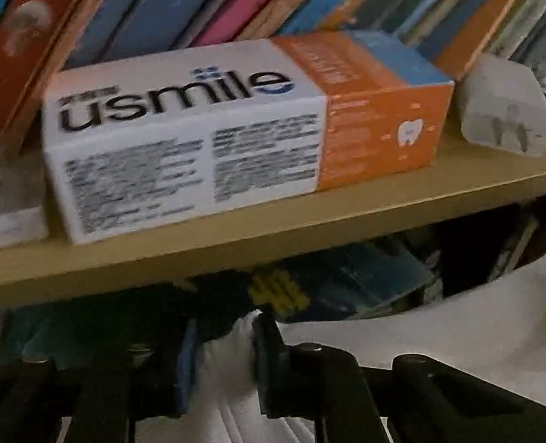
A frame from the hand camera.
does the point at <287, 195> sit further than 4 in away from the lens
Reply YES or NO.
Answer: YES
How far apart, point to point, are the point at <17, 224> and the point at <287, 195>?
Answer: About 9.2 cm.
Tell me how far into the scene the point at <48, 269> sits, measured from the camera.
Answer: Roughly 14.1 cm from the viewpoint.
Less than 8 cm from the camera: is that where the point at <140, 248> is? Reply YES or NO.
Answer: NO
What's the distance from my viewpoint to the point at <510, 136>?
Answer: Around 19.7 cm.
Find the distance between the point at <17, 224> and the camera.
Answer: Its depth is about 14.0 cm.
